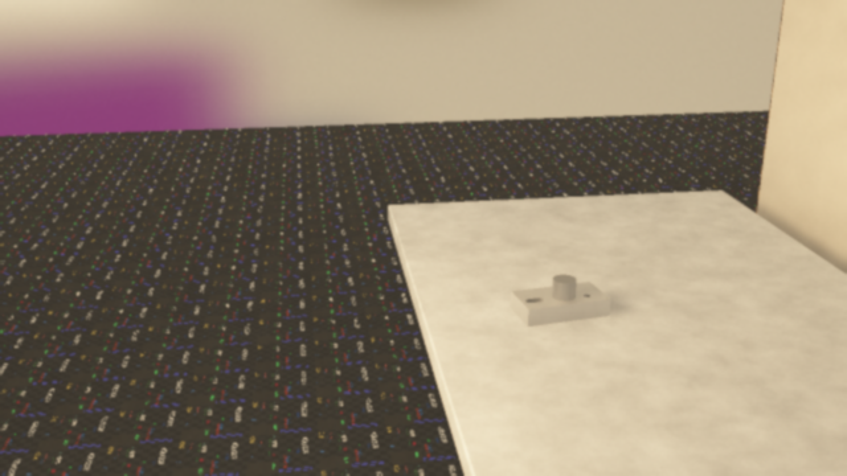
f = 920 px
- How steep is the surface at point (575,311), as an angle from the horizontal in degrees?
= 89
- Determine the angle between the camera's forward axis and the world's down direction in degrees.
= 70
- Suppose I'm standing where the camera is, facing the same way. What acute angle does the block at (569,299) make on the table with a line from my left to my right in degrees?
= 16
